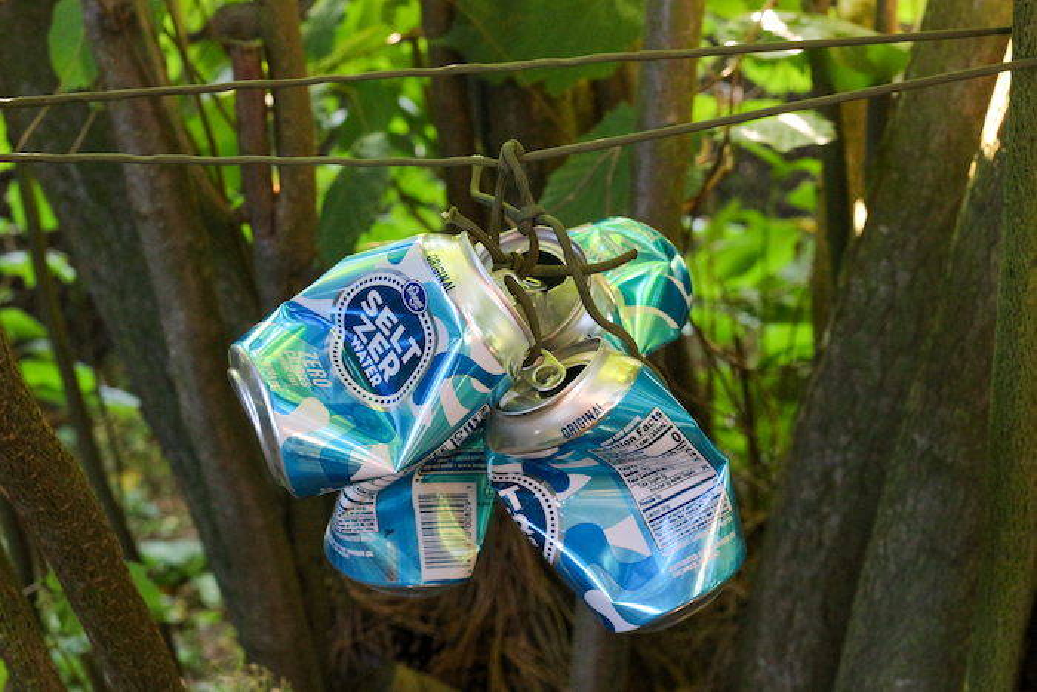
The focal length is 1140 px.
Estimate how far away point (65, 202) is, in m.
0.79
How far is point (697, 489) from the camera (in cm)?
45.0
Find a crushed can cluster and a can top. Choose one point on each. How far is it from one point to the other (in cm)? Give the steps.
Crushed can cluster: pixel (497, 427), depth ≈ 44.8 cm
Can top: pixel (563, 402), depth ≈ 42.9 cm
Offset in the image plane ≈ 2.8 cm
Depth offset = 44.8 - 42.9 = 1.9 cm
Distance = sqrt(offset in the image plane^2 + depth offset^2) = sqrt(2.8^2 + 1.9^2) = 3.4 cm
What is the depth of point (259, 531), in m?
0.73
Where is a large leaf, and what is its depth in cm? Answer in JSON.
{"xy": [818, 28], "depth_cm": 70.8}
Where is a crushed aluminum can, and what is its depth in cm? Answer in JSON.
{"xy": [379, 365], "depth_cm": 43.0}
